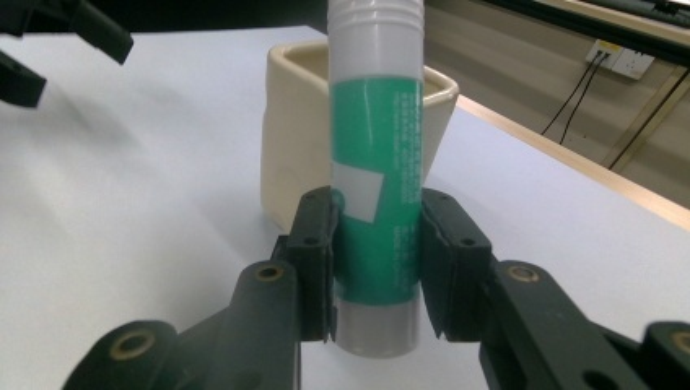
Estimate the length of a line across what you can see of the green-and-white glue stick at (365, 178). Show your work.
True span ≈ 2.3 cm
Opposite edges: (332, 178), (420, 178)
Span in pixels = 420 − 332 = 88 px
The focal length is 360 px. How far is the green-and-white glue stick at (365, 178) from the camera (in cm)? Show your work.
Depth = focal length × true span ÷ span in pixels = 360 × 2.3 ÷ 88 = 9.4 cm
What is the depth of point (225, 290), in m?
0.19
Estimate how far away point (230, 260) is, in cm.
20.2
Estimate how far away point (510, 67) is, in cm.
140.7
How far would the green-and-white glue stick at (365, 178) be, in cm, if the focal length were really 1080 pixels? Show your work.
Depth = focal length × true span ÷ span in pixels = 1080 × 2.3 ÷ 88 = 28.2 cm
